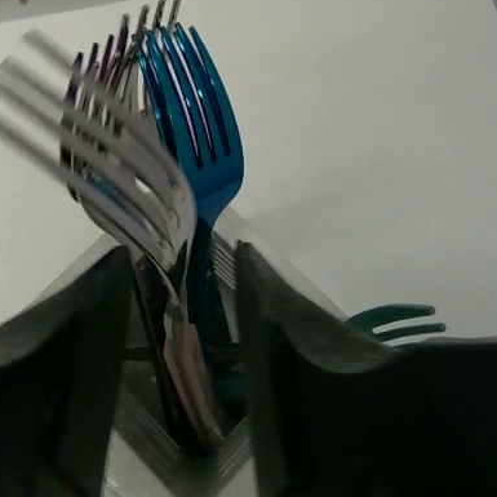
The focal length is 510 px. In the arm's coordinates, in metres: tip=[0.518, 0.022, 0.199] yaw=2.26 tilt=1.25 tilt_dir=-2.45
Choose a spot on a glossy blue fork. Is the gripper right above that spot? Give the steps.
Glossy blue fork: pixel (190, 100)
Going straight down, the gripper lands at: (182, 256)
Offset right in the picture ≈ 0.004 m
Offset up in the picture ≈ 0.035 m
Picture right, in the arm's axes = (cos(yaw), sin(yaw)) = (cos(2.26), sin(2.26)) = (-0.636, 0.772)
Picture up, in the arm's axes = (-sin(yaw), cos(yaw)) = (-0.772, -0.636)
Move = offset right × picture right + offset up × picture up = 0.004 × (-0.636, 0.772) + 0.035 × (-0.772, -0.636) = (-0.030, -0.019) m
Target = tip + move = (0.518, 0.022) + (-0.030, -0.019) = (0.488, 0.003) m
Distance to move = √((-0.030)² + (-0.019)²) = 0.036 m
Lined up (within 0.02 m)? 0.036 ≥ 0.02, so no
